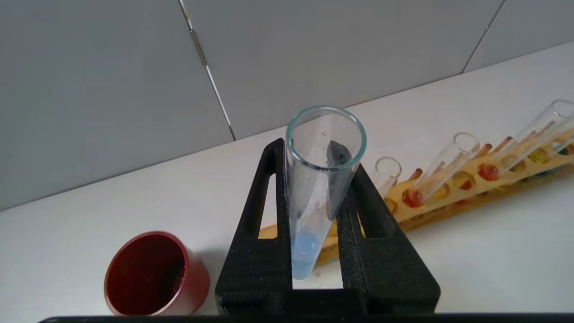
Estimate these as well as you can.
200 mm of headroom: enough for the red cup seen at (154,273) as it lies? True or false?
true

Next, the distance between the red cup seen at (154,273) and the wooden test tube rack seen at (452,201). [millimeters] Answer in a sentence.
They're about 342 mm apart.

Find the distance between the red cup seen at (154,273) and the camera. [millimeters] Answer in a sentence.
It's 337 mm away.

